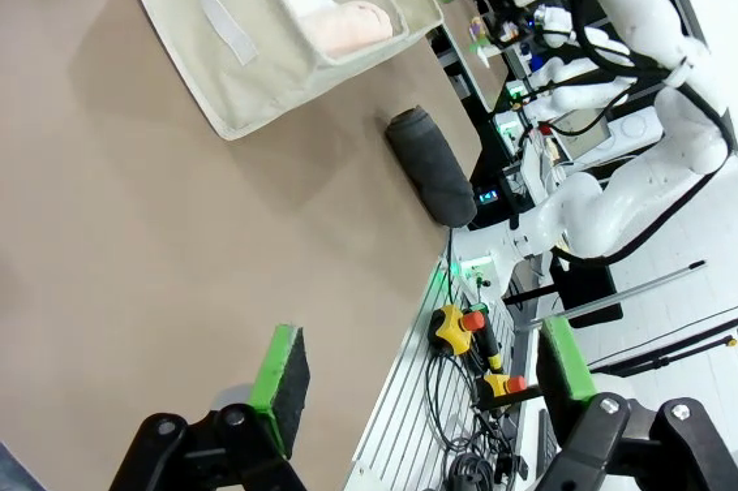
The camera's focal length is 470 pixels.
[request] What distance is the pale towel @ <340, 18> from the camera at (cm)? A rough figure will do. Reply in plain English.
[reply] The pale towel @ <340, 18> appears at a camera distance of 48 cm.
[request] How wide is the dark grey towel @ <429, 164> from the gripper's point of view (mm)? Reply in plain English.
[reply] The real-world width of the dark grey towel @ <429, 164> is close to 80 mm.
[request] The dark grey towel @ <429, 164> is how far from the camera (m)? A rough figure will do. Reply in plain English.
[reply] The dark grey towel @ <429, 164> sits 0.73 m from the camera.
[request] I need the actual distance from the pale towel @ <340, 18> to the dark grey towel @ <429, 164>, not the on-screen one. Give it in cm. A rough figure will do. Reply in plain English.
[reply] The actual distance between the pale towel @ <340, 18> and the dark grey towel @ <429, 164> is close to 30 cm.
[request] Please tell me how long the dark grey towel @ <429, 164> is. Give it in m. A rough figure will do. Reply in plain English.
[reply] Taking its longest dimension, the dark grey towel @ <429, 164> measures about 0.21 m.
